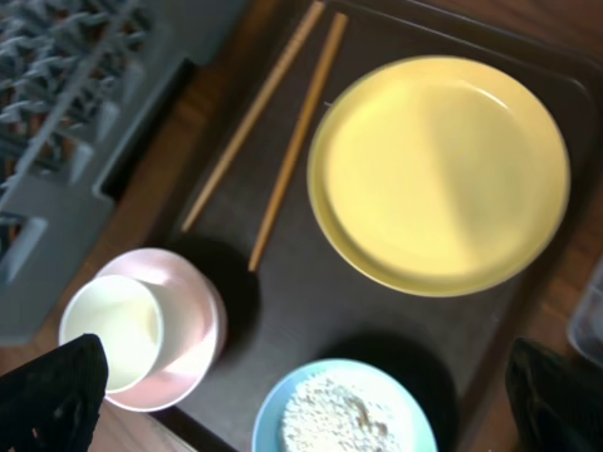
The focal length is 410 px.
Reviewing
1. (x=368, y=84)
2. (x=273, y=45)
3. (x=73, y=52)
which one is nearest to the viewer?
(x=368, y=84)

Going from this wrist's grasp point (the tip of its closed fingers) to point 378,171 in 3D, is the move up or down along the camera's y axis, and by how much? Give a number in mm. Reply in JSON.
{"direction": "up", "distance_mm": 78}

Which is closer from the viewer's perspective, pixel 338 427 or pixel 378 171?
pixel 338 427

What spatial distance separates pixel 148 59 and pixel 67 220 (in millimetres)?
152

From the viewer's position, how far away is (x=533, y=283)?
294 mm

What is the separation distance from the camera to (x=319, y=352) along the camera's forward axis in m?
0.319

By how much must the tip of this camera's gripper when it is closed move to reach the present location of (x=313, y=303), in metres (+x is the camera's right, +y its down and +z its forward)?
(0.010, 0.027, 0.231)

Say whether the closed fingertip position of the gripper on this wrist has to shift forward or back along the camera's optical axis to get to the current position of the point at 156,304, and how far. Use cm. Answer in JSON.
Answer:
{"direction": "forward", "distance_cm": 16.6}

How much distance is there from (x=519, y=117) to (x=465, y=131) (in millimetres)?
39

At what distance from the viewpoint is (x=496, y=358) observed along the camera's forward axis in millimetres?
292

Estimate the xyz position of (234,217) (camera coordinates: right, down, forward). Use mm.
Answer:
(-58, -7, 352)

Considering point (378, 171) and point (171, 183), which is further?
point (171, 183)

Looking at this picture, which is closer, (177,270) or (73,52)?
(177,270)

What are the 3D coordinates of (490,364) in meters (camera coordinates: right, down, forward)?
(0.136, 0.100, 0.292)

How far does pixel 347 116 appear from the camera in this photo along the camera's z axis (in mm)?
335

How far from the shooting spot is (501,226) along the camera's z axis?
30.2cm

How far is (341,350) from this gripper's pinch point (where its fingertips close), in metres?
0.231

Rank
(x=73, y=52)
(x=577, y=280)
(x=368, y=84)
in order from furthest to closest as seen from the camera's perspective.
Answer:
(x=73, y=52)
(x=368, y=84)
(x=577, y=280)

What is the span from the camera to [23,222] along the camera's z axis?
318 mm

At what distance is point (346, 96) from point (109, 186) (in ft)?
0.749

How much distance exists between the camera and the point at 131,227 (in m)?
0.376

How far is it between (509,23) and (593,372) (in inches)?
10.74

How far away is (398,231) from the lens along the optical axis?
31.8 cm

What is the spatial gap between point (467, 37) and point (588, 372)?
0.268 meters

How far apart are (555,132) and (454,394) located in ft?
0.663

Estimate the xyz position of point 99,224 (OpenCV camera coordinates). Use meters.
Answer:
(-0.188, -0.002, 0.379)

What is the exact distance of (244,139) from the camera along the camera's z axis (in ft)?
1.186
